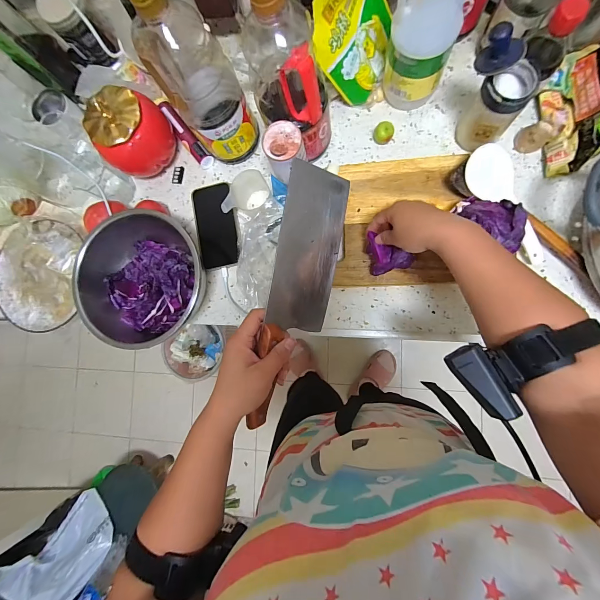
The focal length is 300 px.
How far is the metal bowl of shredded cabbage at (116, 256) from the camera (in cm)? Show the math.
Edge pixels: (138, 209), (138, 349)
Physical size ≈ 23.5 cm
Size in the image = 349 - 209 = 140 px
Distance = focal length · physical size / size in the image = 300 · 23.5 / 140 = 50.4 cm
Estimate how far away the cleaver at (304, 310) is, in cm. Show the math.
Edge pixels: (311, 163), (257, 428)
Physical size ≈ 32.0 cm
Size in the image = √((311 - 257)² + (428 - 163)²) = 270 px
Distance = focal length · physical size / size in the image = 300 · 32.0 / 270 = 35.6 cm
